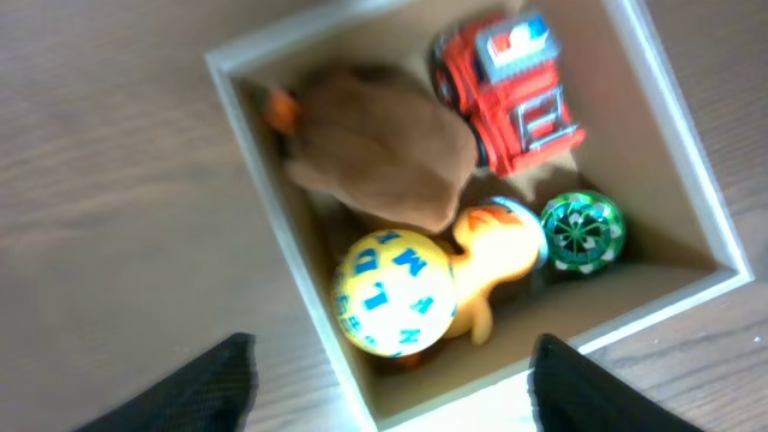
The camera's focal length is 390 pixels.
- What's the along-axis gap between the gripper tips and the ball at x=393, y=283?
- 7.9 centimeters
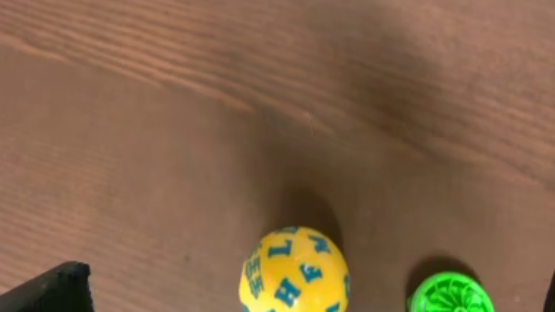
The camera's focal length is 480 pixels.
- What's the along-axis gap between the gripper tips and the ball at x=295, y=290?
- 11.6 centimeters
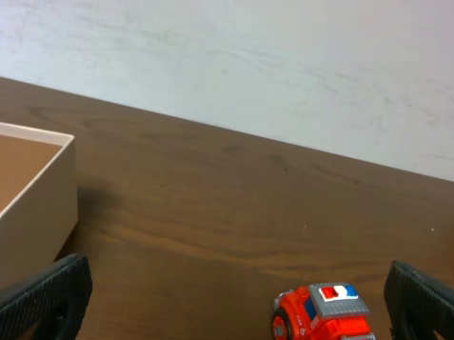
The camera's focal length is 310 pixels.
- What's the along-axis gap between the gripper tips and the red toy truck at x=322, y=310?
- 8.6 centimeters
